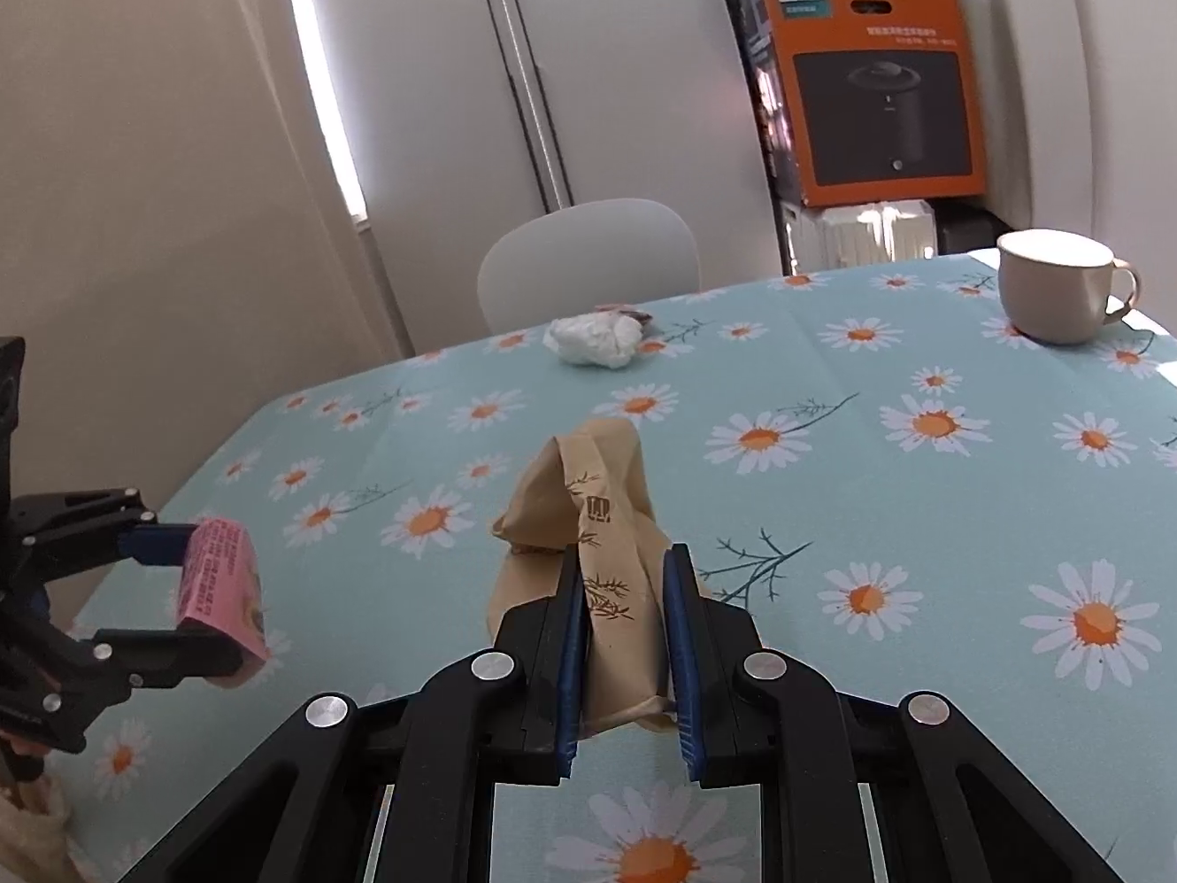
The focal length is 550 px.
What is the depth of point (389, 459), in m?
0.40
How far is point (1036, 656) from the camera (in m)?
0.14
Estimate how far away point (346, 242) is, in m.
1.08
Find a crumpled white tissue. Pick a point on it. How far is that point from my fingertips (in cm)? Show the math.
Where the fingertips would meet: pixel (619, 579), depth ~ 12.9 cm
Crumpled white tissue: pixel (593, 340), depth ~ 42.9 cm
Forward = object depth - fingertip depth = 42.9 - 12.9 = 30.0 cm
Right of the fingertips ~ -1.8 cm
Down from the fingertips ~ -10.7 cm
Straight-line distance = sqrt(forward**2 + right**2 + down**2) = sqrt(30.0**2 + (-1.8)**2 + (-10.7)**2) = 31.9 cm
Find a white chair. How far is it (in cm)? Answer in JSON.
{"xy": [593, 253], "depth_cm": 91.3}
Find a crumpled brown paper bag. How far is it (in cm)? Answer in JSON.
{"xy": [580, 493], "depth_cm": 12.1}
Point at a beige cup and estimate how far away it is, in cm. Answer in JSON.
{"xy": [1062, 296], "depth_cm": 27.6}
